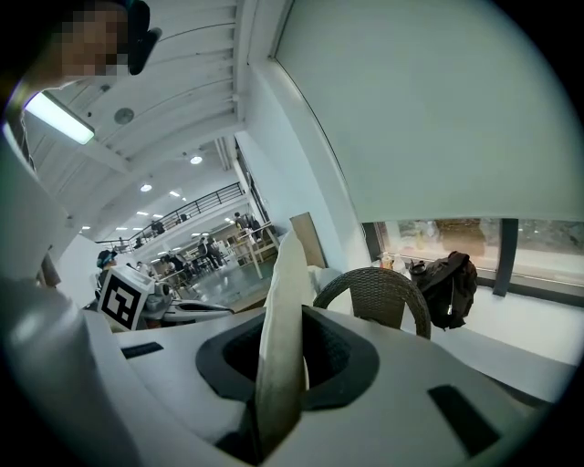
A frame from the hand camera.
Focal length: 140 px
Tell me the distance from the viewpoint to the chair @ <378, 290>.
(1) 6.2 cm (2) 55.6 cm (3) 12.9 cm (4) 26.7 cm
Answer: 2
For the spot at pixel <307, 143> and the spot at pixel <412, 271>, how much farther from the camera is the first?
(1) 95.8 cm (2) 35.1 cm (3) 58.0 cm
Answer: 2
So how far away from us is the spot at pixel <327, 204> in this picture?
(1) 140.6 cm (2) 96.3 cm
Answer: 2
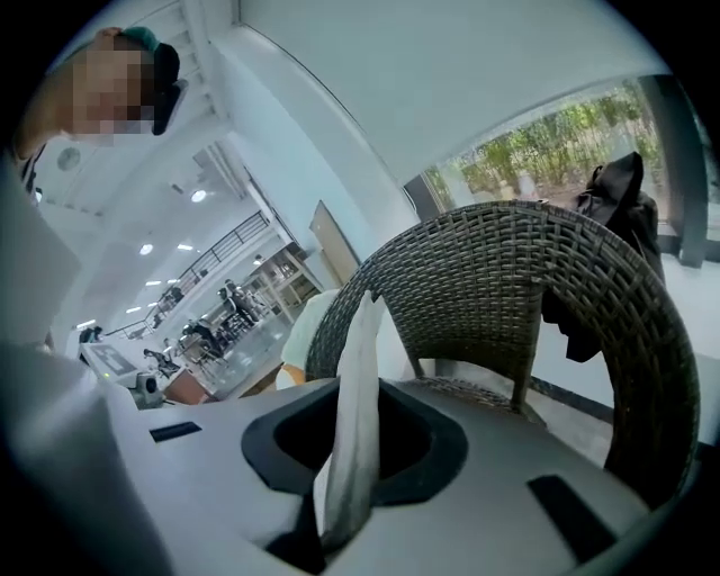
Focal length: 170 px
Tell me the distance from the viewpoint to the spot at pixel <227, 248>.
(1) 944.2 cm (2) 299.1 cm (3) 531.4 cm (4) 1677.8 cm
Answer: 3
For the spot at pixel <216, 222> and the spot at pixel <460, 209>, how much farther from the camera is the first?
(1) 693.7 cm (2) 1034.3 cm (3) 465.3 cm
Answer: 3
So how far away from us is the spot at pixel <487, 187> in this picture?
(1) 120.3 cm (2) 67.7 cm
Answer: 2
